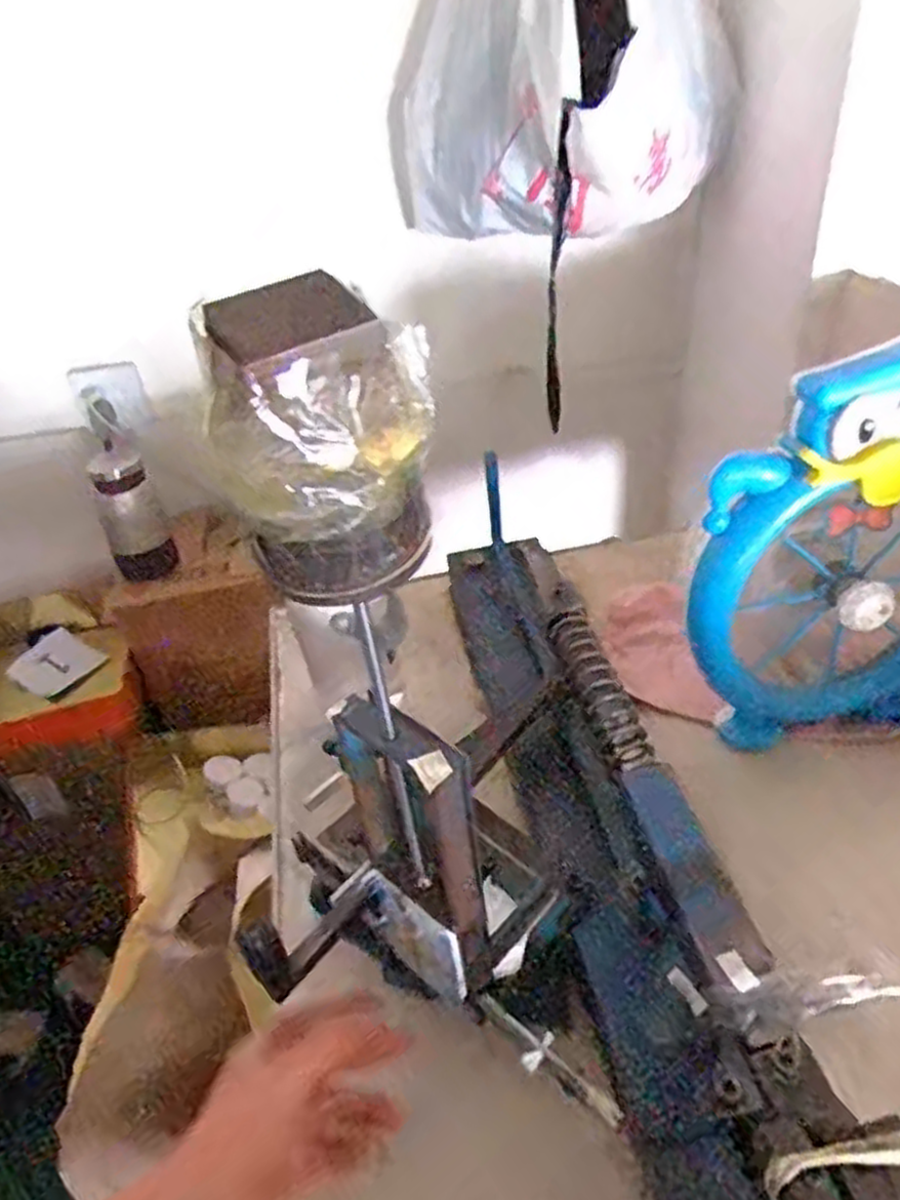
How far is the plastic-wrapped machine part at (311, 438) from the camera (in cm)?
24.1
